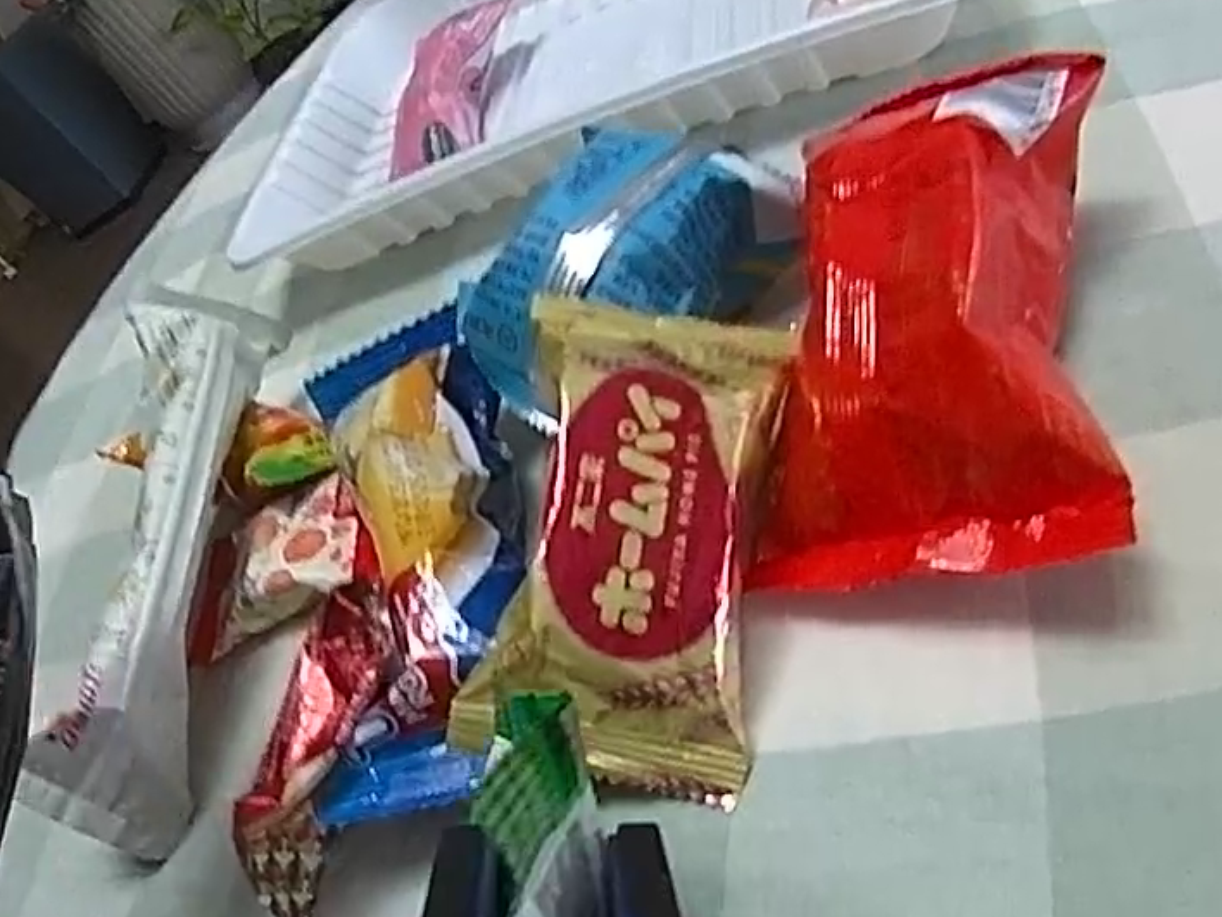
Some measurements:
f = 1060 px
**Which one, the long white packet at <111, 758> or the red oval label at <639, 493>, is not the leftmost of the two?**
the red oval label

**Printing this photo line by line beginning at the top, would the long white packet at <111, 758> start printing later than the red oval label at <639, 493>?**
yes

